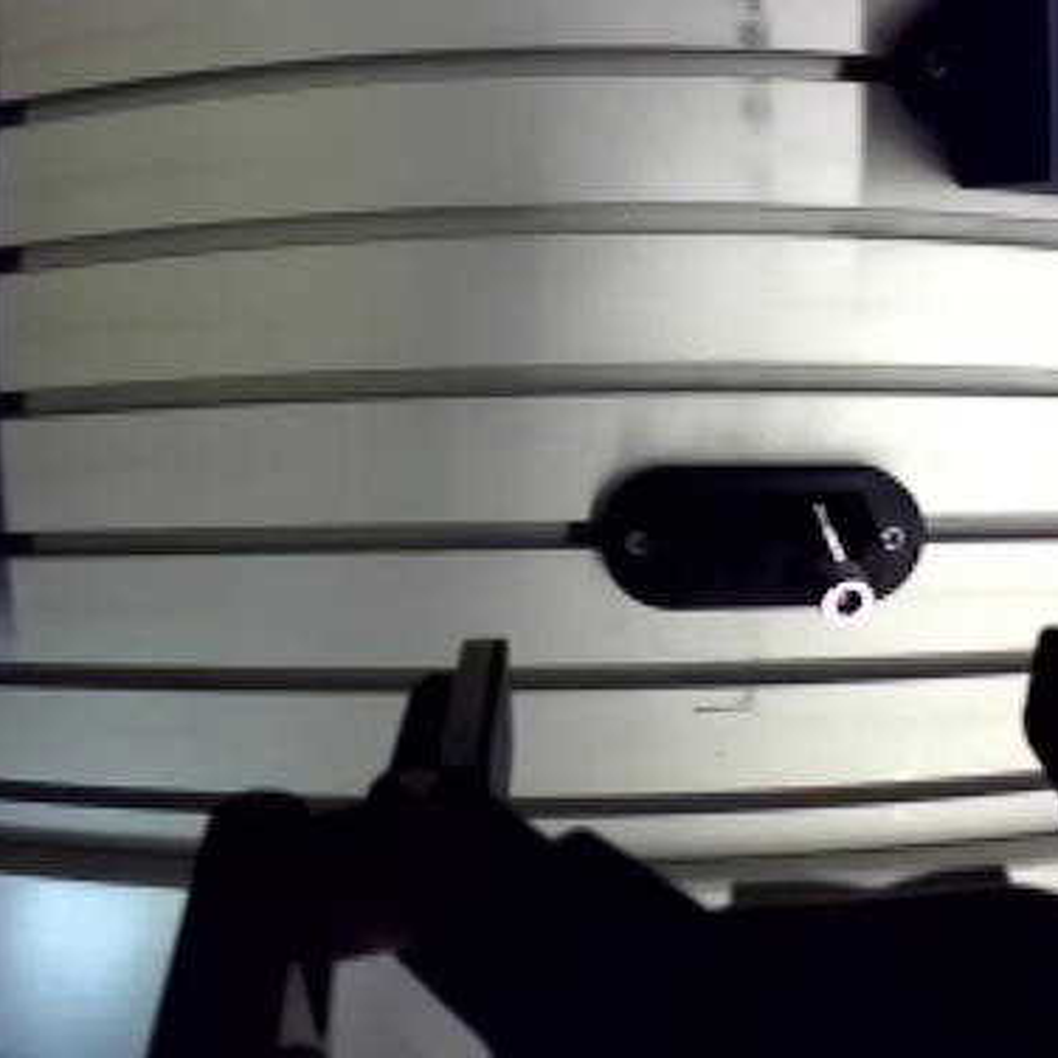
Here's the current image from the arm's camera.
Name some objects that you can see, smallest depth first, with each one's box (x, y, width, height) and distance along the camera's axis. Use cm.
1. silver metal ring: [819, 580, 59, 45]; 30.2 cm
2. black oval plate: [597, 464, 326, 147]; 33.6 cm

